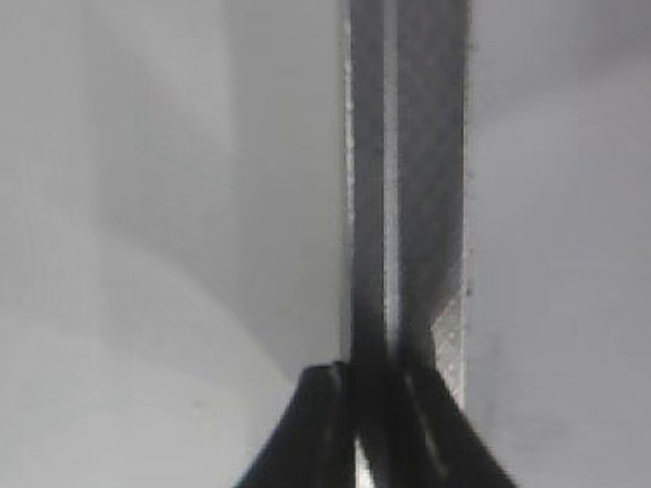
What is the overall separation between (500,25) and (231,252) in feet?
0.167

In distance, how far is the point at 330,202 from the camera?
125mm

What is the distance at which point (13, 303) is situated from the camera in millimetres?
129

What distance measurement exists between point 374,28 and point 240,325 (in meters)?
0.052

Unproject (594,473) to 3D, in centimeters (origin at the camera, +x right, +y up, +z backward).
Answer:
(4.3, -3.7, -13.9)

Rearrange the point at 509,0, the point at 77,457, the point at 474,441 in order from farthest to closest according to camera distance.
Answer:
1. the point at 77,457
2. the point at 509,0
3. the point at 474,441

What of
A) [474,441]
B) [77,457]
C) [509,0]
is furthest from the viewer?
[77,457]

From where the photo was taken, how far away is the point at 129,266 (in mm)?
128

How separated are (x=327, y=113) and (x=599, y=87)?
39mm

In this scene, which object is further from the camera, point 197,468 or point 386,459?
point 197,468

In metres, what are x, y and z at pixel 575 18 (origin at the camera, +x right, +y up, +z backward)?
(0.035, 0.032, -0.117)

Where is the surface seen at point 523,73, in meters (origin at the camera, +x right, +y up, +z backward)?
(0.028, 0.024, -0.119)

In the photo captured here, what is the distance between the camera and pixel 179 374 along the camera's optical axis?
0.133 meters

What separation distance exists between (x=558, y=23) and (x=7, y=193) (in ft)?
0.268

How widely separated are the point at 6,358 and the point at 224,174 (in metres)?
0.044

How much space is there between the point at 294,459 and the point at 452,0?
56 mm

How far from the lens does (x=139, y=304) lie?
0.425 feet

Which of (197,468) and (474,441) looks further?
(197,468)

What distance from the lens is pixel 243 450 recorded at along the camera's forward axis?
0.451ft

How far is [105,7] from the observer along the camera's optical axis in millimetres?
117

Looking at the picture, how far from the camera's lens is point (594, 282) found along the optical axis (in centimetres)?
12.9

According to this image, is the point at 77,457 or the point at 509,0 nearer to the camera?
the point at 509,0

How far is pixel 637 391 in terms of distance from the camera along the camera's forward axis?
13.5 cm
